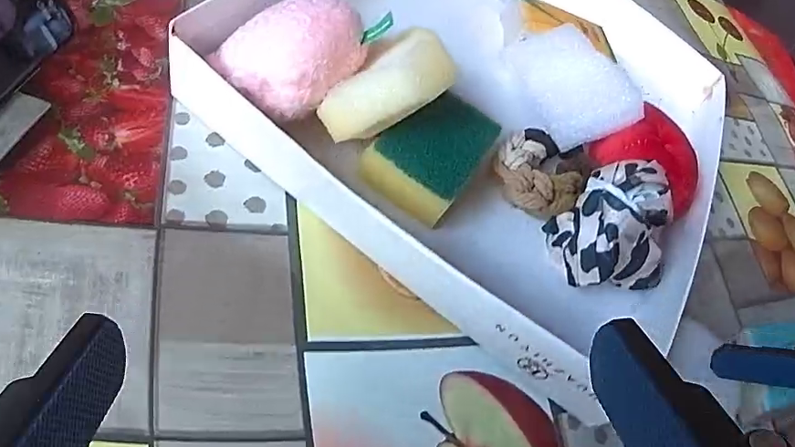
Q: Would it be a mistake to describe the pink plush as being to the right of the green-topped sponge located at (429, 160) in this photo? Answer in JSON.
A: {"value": "yes"}
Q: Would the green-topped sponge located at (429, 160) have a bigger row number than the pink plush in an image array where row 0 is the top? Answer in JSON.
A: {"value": "yes"}
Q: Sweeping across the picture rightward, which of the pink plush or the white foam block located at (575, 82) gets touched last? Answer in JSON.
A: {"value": "the white foam block"}
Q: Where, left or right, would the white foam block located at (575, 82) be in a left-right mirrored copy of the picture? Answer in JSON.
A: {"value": "left"}
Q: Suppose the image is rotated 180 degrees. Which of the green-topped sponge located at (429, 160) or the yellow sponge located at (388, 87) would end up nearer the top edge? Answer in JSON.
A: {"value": "the green-topped sponge"}
